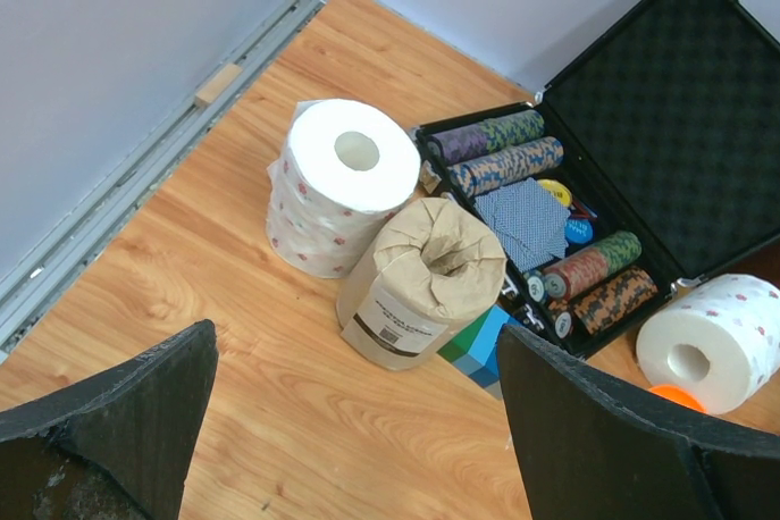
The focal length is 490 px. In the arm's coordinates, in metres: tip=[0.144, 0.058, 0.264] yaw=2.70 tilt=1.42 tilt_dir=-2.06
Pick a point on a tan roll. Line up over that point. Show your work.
Tan roll: pixel (424, 284)
Spot straight below the gripper: (252, 467)
Error right in the image ≈ 0.092 m
Error up in the image ≈ 0.109 m
Image right, in the arm's axes = (cos(yaw), sin(yaw)) = (cos(2.70), sin(2.70)) = (-0.904, 0.427)
Image up, in the arm's axes = (-sin(yaw), cos(yaw)) = (-0.427, -0.904)
Move = error right × image right + error up × image up = 0.092 × (-0.904, 0.427) + 0.109 × (-0.427, -0.904) = (-0.130, -0.059) m
Goal = tip + move = (0.144, 0.058) + (-0.130, -0.059) = (0.014, -0.001) m
Distance to move = √((-0.130)² + (-0.059)²) = 0.143 m
Already lined up (within 0.02 m)? 0.143 ≥ 0.02, so no
